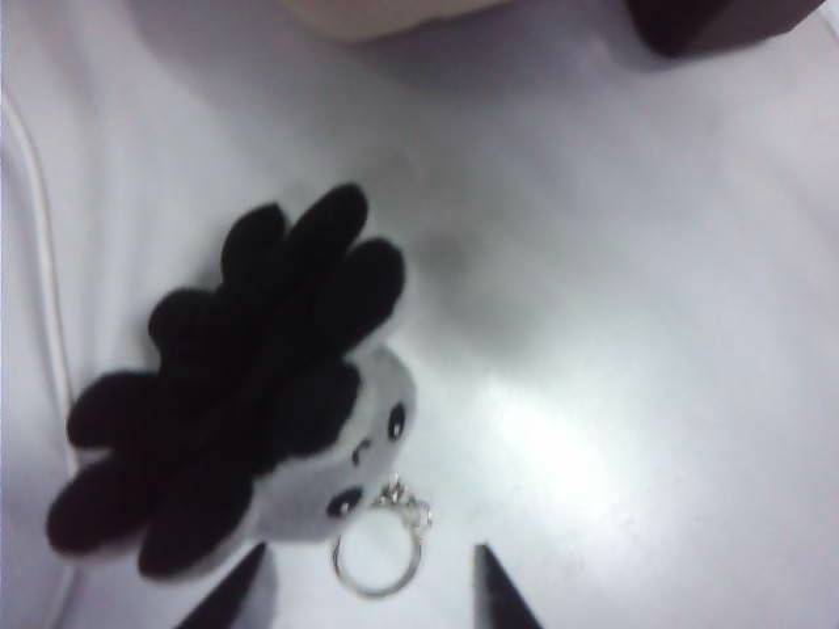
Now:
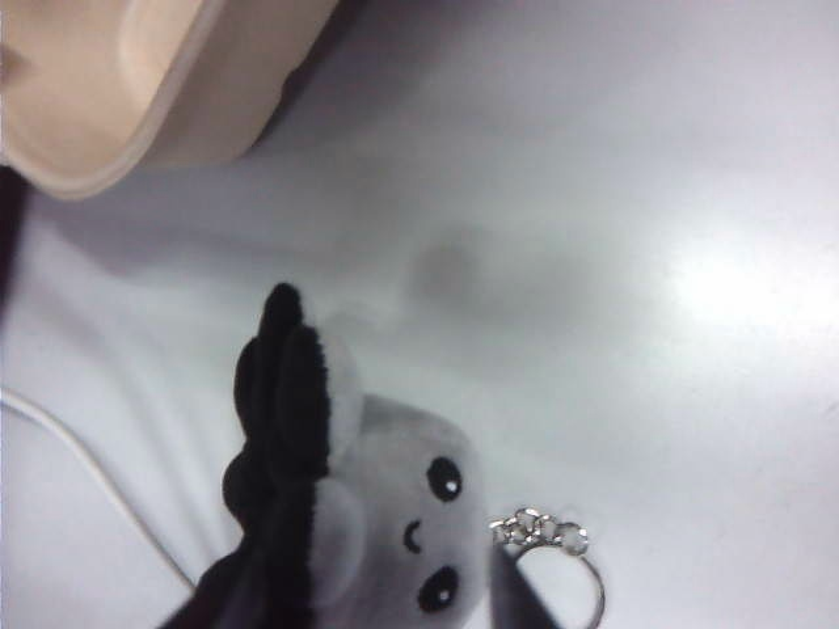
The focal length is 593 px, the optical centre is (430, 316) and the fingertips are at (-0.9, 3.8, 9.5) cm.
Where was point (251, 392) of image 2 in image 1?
[260, 254]
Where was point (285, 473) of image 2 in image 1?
[307, 349]
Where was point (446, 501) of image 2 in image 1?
[390, 438]
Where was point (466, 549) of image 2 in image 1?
[376, 482]
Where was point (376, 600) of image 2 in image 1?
[308, 485]
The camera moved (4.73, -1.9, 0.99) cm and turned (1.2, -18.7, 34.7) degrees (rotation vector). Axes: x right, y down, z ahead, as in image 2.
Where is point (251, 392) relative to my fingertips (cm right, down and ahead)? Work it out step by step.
Match in image 1: (260, 254)
Lens distortion: small
With the camera's turn undone = (260, 254) rotated by (-1.2, 18.7, -34.7) degrees = (446, 316)
Shift in x = 446 - 251 = 195 px
Pixels from centre = 446 - 430 = 16 px
Depth = (focal length × move right - pixels from centre × move ahead) / shift = (593 × 4.73 - 16 × 0.99) / 195 = (2804.89 - 15.84) / 195 = 2789.05 / 195 = 14.3 cm
Right of the camera = (x - centre x) × depth / focal length = (251 - 430) × 14.3 / 593 = -4.3 cm
Down from the camera = (y - centre y) × depth / focal length = (392 - 316) × 14.3 / 593 = 1.8 cm
Offset = (right, down, depth) - fingertips = (-4.3, 1.8, 14.3) - (-0.9, 3.8, 9.5) = (-3.4, -2.0, 4.8) cm
Would the fingertips close on that exact spot? no
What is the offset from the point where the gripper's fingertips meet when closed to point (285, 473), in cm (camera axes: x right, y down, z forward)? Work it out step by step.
Match in image 1: (307, 349)
Lens distortion: small
With the camera's turn undone = (307, 349) rotated by (-1.2, 18.7, -34.7) degrees = (535, 367)
Shift in x = 535 - 285 = 250 px
Pixels from centre = 535 - 430 = 105 px
Depth = (focal length × move right - pixels from centre × move ahead) / shift = (593 × 4.73 - 105 × 0.99) / 250 = (2804.89 - 103.95) / 250 = 2700.94 / 250 = 10.8 cm
Right of the camera = (x - centre x) × depth / focal length = (285 - 430) × 10.8 / 593 = -2.6 cm
Down from the camera = (y - centre y) × depth / focal length = (473 - 316) × 10.8 / 593 = 2.9 cm
Offset = (right, down, depth) - fingertips = (-2.6, 2.9, 10.8) - (-0.9, 3.8, 9.5) = (-1.7, -0.9, 1.3) cm
Would the fingertips close on that exact spot? no
